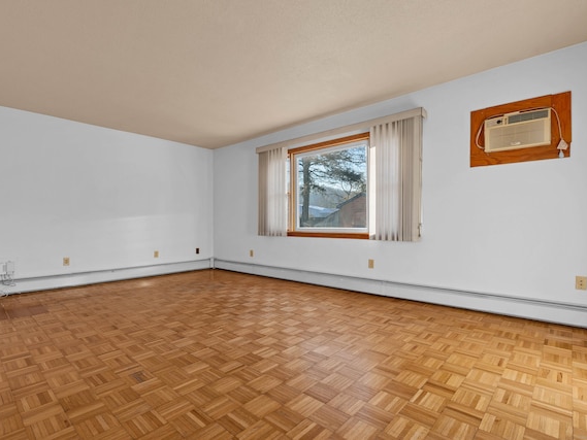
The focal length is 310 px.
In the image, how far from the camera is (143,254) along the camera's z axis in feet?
16.5

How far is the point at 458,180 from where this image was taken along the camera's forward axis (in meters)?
3.20

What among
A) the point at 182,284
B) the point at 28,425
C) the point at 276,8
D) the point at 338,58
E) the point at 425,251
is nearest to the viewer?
the point at 28,425

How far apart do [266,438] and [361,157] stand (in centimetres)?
350

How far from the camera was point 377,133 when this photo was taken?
12.2ft

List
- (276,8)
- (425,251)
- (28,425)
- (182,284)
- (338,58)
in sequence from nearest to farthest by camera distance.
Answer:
(28,425), (276,8), (338,58), (425,251), (182,284)

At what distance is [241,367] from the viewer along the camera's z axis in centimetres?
186

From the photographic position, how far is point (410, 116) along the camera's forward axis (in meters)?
3.42

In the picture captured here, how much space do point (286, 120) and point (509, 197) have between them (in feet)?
9.26

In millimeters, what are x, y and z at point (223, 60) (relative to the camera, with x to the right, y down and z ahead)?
(-619, -1404, 2688)

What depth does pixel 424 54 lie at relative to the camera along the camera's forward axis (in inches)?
105

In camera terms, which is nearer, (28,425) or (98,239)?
(28,425)

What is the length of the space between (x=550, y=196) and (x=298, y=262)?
3021 millimetres

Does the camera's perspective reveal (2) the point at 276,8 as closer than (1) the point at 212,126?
Yes

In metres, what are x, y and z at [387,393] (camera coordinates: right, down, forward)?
(0.48, 0.88, 1.59)

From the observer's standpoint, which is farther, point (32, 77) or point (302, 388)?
point (32, 77)

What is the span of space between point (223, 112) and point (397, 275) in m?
2.99

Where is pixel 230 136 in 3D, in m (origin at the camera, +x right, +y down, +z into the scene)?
(-1.07, -1.41, 5.19)

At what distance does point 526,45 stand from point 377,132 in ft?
4.94

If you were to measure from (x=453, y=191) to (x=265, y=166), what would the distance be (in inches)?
112

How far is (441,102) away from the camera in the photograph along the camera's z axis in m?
3.32

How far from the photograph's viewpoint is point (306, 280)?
4543 millimetres

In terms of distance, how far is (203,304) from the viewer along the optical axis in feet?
11.0
